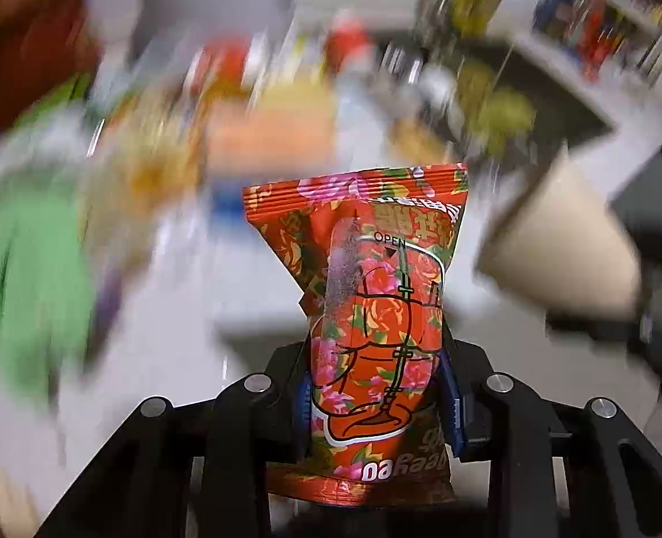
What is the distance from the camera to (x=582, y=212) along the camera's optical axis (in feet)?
0.367

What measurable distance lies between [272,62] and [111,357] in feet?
1.122

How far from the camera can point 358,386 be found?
0.087 metres

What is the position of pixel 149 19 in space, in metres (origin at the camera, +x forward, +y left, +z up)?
(0.294, 0.228, 0.278)

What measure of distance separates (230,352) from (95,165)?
0.194 m

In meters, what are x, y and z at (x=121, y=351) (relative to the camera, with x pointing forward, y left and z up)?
(0.213, 0.150, -0.061)

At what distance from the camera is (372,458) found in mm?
87

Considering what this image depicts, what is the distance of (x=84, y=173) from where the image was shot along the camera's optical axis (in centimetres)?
23.4

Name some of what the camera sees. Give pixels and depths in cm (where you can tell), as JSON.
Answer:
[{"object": "red snack packet", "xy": [378, 320], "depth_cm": 8.8}, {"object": "white counter", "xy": [149, 366], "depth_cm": 21.3}, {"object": "brown bag", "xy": [18, 34]}, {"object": "sink", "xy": [544, 102], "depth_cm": 53.7}]

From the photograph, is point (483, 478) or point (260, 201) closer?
point (260, 201)

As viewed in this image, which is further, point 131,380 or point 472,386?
point 131,380

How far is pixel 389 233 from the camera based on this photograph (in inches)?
3.84

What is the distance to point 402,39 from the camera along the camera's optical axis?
561mm

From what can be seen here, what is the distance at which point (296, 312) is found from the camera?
24.9 cm

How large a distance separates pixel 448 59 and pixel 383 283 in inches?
25.58

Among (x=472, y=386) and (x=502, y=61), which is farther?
(x=502, y=61)

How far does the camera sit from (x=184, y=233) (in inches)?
10.09

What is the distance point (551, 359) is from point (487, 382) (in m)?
0.229
